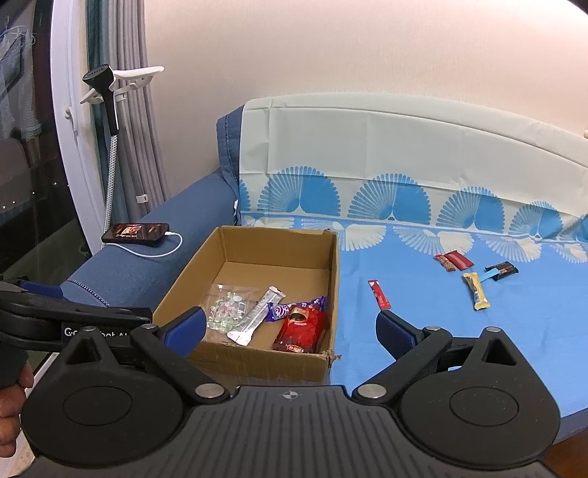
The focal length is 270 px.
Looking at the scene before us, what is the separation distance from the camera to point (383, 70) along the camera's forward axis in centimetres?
79.3

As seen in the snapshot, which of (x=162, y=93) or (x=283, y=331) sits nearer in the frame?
(x=283, y=331)

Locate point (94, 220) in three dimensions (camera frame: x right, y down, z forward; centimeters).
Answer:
(-94.1, -12.5, 106.3)

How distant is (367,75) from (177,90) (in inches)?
31.08

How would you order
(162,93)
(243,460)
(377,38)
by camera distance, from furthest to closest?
1. (162,93)
2. (377,38)
3. (243,460)

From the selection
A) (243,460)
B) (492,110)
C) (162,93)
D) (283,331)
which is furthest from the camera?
(162,93)

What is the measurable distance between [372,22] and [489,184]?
70.0 centimetres

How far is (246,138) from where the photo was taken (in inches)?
33.33

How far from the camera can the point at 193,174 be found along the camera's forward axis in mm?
1182

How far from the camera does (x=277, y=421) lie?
0.155 feet

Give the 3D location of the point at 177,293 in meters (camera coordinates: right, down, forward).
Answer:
(-0.208, 0.086, 0.465)

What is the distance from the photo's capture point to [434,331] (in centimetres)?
8.4

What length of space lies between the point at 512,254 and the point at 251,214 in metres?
0.889

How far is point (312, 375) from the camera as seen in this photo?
1.143 feet

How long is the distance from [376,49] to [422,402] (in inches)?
41.50

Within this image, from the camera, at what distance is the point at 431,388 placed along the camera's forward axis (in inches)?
2.11

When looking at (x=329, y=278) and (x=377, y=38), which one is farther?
(x=377, y=38)

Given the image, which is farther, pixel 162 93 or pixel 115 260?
pixel 162 93

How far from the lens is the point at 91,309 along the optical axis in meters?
0.122

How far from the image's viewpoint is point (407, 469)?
1.27 inches

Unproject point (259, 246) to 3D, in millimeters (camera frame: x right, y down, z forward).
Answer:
(-79, 2, 664)

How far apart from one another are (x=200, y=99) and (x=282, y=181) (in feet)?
1.792

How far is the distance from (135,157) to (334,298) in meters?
0.927
